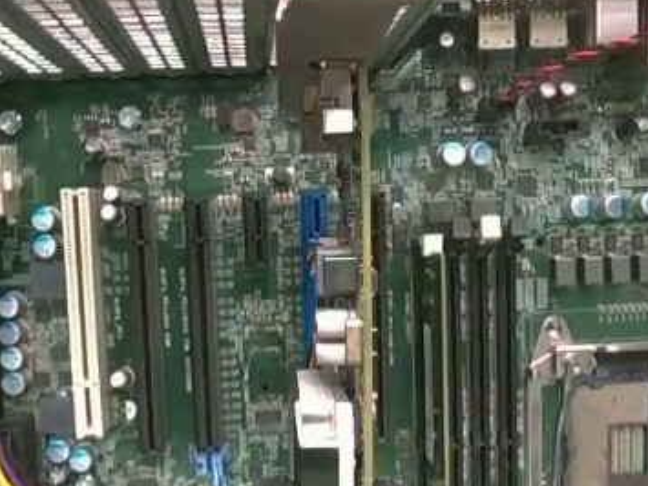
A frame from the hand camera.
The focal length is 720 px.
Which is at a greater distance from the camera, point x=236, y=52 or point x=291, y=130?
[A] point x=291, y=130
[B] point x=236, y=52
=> [A]
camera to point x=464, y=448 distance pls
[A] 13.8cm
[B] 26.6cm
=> [B]
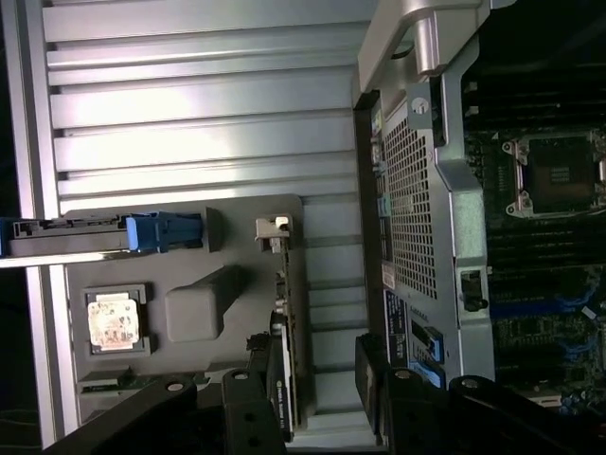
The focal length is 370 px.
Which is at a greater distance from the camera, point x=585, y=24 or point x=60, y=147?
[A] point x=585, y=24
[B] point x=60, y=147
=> [B]
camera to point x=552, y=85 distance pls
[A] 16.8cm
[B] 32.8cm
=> [B]
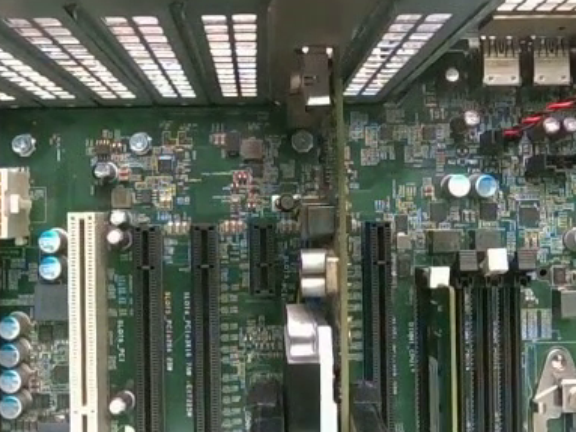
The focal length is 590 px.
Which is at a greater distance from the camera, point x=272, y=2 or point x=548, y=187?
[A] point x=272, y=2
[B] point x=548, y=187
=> [B]
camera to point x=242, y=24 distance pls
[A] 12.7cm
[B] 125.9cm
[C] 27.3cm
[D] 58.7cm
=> [A]
